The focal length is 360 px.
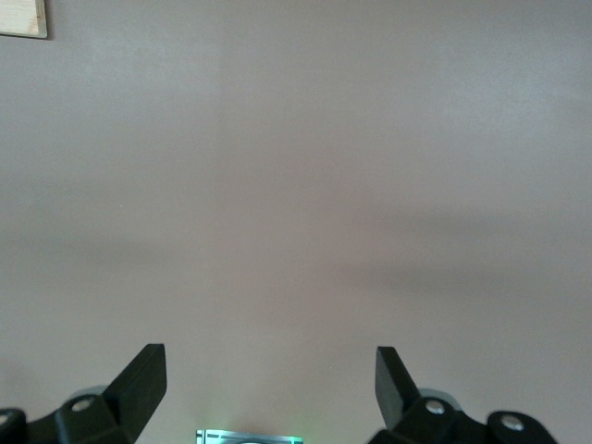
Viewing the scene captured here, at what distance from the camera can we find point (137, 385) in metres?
0.12

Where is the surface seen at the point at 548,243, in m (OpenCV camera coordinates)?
(0.389, 0.031, 0.551)

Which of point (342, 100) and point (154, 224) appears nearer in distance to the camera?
point (342, 100)

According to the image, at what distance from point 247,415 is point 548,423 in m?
0.55

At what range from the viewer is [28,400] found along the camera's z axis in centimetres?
63.5

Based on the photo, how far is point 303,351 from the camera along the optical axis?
1.988 ft

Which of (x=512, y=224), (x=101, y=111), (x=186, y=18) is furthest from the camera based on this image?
(x=512, y=224)

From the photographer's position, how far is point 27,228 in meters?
0.55

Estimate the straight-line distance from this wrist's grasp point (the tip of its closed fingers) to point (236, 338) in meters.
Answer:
0.46

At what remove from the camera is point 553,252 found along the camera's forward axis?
555 millimetres

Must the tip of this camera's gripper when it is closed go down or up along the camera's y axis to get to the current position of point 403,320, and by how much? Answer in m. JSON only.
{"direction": "down", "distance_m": 0.100}

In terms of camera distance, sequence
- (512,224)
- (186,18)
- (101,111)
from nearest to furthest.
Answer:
1. (186,18)
2. (101,111)
3. (512,224)

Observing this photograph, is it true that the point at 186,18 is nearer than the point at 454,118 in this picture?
Yes

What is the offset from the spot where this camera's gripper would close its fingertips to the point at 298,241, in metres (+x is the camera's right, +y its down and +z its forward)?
(0.011, -0.032, 0.387)

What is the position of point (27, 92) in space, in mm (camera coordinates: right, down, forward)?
(-374, -181, 489)

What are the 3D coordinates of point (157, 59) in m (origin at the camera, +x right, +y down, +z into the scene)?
(-0.189, -0.220, 0.477)

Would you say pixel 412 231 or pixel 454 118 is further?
pixel 412 231

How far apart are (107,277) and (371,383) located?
477mm

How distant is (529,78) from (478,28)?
0.325 ft

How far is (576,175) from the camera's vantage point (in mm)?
520

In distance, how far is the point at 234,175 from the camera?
0.52m

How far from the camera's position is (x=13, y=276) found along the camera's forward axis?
1.861 feet

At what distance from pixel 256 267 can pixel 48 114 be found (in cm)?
36.8

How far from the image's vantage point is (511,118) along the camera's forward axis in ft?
1.63

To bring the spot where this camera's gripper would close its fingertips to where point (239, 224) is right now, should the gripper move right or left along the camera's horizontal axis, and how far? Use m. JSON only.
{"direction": "left", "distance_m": 0.079}

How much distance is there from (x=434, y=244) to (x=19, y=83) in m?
0.64

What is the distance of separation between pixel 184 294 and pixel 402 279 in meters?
0.35
